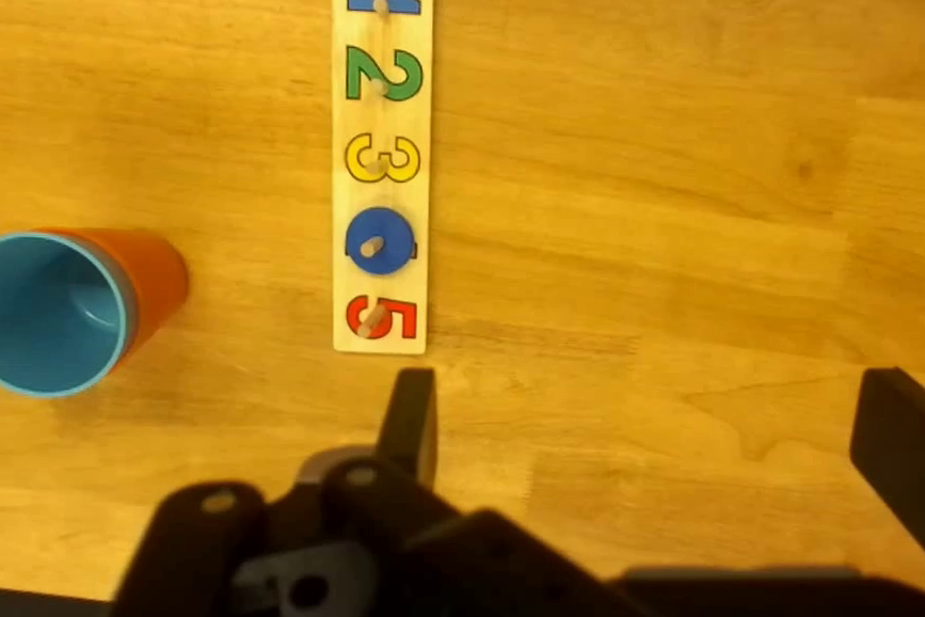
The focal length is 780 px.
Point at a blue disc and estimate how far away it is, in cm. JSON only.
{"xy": [378, 222], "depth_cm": 44.4}
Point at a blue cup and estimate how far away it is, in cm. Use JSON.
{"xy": [42, 304], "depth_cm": 41.7}
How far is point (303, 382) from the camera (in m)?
0.476
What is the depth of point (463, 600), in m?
0.086
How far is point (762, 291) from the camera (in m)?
0.463
